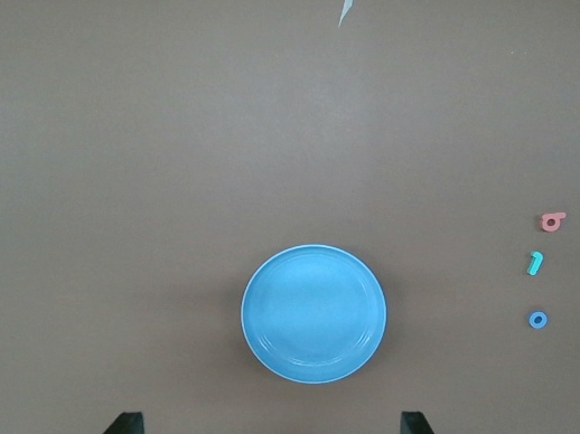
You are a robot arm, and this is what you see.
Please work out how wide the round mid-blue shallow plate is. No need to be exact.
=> 8 inches
